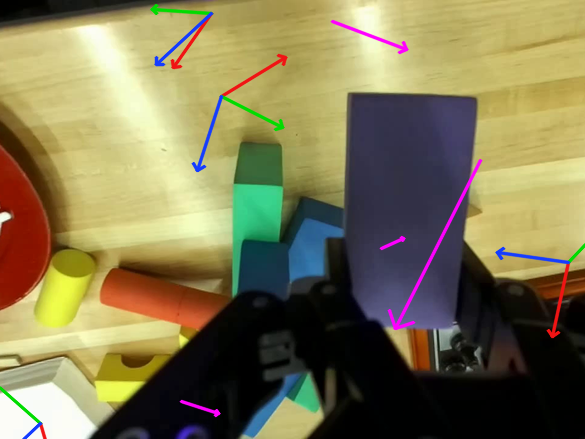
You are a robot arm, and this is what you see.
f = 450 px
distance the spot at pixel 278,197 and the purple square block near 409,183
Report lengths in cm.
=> ~20.6 cm
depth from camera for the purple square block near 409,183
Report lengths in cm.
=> ~13.4 cm
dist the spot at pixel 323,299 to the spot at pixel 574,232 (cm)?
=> ~43.7 cm
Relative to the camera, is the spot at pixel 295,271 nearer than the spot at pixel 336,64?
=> no
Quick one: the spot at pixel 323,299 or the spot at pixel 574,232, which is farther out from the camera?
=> the spot at pixel 574,232
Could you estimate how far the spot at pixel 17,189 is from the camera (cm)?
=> ~38.9 cm
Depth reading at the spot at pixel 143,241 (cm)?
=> ~44.4 cm
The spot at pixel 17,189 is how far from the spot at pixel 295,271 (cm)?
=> ~24.7 cm
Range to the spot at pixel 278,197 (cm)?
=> ~33.5 cm
